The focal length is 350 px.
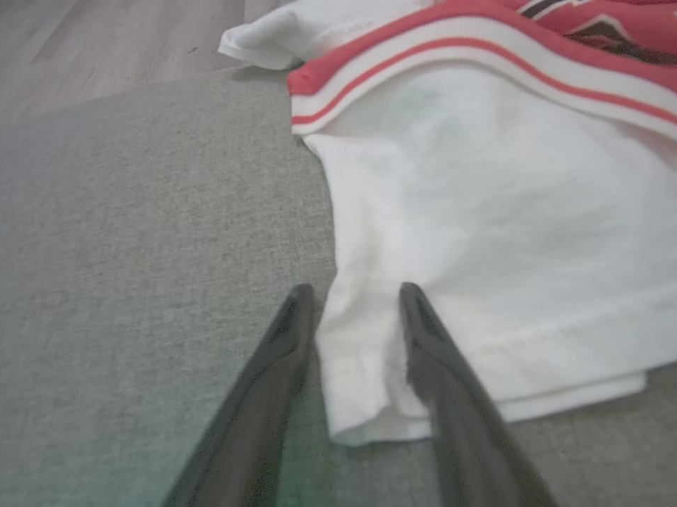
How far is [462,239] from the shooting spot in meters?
0.100

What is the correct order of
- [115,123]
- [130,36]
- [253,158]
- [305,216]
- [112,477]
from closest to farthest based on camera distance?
[112,477], [305,216], [253,158], [115,123], [130,36]

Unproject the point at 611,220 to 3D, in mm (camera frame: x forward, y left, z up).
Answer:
(87, -73, 9)

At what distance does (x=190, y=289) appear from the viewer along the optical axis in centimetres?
11.6

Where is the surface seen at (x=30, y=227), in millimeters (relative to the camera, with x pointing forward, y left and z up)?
(148, 130, 11)

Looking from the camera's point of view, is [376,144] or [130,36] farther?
[130,36]

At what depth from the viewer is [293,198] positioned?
130 mm

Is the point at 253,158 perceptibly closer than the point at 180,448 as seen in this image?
No

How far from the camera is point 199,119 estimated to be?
166 millimetres

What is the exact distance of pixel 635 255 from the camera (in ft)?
0.277

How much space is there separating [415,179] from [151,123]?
0.134 metres

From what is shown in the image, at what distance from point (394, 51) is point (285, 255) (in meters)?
0.084

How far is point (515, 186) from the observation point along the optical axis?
96 millimetres

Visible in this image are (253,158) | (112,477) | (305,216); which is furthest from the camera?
(253,158)

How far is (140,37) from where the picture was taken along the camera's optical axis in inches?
42.08

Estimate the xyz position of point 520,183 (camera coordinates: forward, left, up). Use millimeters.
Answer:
(96, -52, 20)

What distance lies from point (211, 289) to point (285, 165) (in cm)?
5.7

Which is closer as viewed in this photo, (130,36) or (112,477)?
(112,477)

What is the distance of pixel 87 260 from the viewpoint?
13.1cm

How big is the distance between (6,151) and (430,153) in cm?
21.9

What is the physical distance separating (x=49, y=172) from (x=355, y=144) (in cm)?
14.7

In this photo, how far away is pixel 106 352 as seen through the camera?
0.357ft
